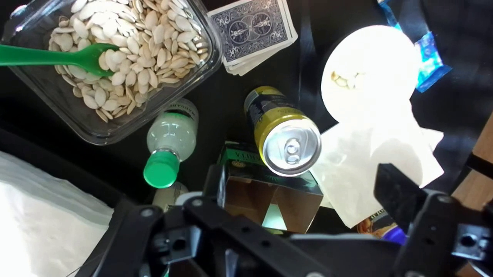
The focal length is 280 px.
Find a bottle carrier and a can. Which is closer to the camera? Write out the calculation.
Bottle carrier: pixel (246, 196), depth ≈ 31.5 cm
Can: pixel (283, 128), depth ≈ 24.3 cm
Comparison: 24.3 < 31.5
Answer: can
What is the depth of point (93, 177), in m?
0.354
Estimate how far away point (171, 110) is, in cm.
30.3
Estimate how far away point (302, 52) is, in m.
0.365
